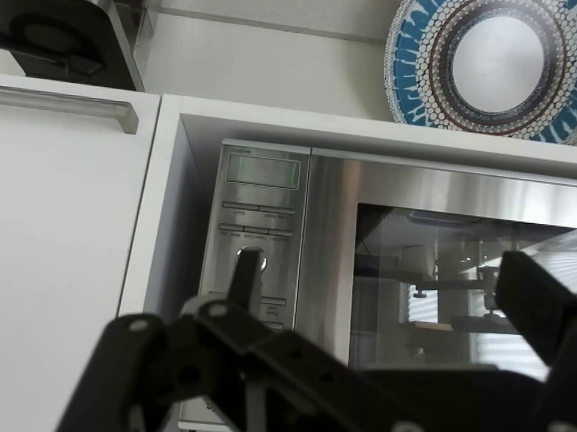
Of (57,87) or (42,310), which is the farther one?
(57,87)

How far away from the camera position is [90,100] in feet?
1.24

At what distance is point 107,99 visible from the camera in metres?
0.41

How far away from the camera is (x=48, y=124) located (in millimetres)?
402

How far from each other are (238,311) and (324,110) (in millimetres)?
771

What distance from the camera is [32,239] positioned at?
374mm

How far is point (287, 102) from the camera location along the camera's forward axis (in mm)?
844

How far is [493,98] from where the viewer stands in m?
0.80

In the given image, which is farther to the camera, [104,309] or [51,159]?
[51,159]

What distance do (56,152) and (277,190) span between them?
0.658 feet

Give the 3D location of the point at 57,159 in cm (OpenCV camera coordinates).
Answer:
(-20.6, -5.1, 39.5)

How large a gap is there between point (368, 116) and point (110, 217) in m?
0.59

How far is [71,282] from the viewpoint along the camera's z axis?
36.7cm

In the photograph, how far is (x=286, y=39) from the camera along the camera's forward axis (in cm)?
87.8

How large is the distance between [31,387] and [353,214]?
0.30 meters

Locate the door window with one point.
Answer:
[428, 252]

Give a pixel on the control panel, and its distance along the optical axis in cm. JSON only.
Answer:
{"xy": [263, 217], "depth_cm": 40.5}

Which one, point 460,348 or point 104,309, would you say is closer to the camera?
point 104,309

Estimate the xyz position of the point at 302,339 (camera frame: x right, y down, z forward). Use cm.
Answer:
(0.3, 2.7, 9.7)
